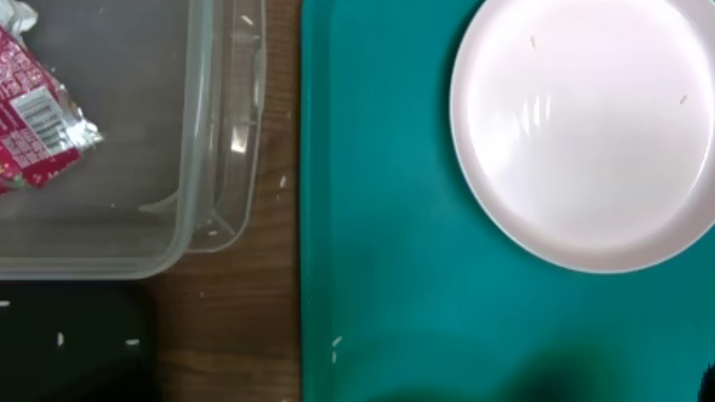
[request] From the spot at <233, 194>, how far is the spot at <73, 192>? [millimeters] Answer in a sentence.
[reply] The distance of the spot at <233, 194> from the spot at <73, 192> is about 82 mm.
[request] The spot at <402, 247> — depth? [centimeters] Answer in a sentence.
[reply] The range from the camera to the spot at <402, 247> is 32.3 cm.
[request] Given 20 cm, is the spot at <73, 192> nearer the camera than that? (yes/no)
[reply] No
